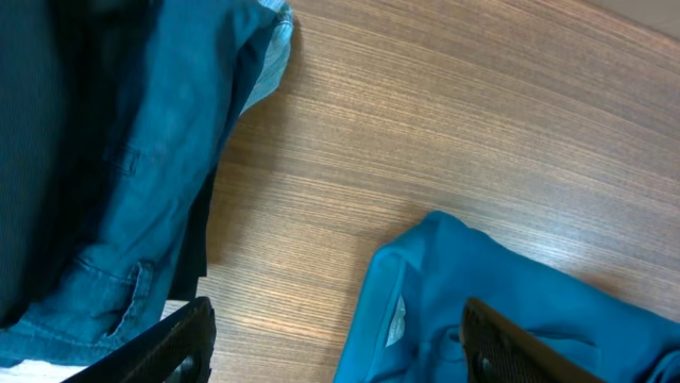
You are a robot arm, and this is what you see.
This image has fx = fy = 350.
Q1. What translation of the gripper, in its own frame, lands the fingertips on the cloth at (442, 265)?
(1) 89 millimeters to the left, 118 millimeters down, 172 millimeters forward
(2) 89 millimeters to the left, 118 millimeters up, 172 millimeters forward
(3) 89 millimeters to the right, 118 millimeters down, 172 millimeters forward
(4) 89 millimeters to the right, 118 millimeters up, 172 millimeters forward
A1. (3) 89 millimeters to the right, 118 millimeters down, 172 millimeters forward

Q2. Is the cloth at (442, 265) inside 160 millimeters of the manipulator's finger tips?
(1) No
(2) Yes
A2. (1) No

